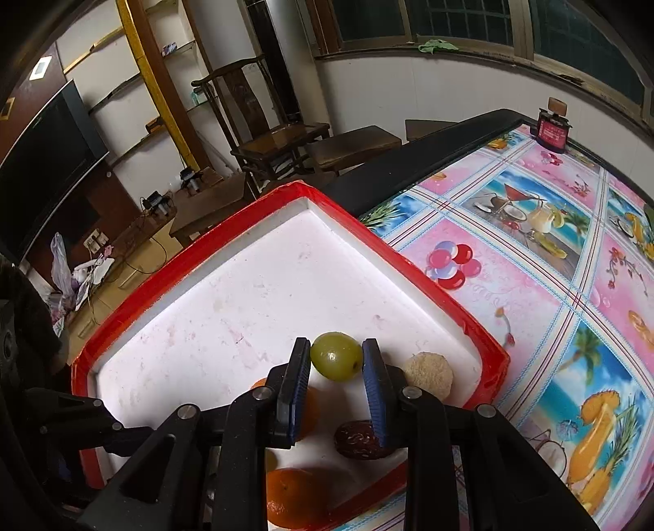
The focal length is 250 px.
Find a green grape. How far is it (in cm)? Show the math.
Position in the image: (336, 361)
Endpoints: (336, 331), (336, 382)
Size in the image = 382 − 331 = 51 px
Physical size ≈ 2.5 cm
Depth = focal length × physical size / size in the image = 250 × 2.5 / 51 = 12.3 cm
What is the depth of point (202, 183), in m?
1.384
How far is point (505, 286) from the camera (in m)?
0.150
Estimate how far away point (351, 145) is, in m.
0.945
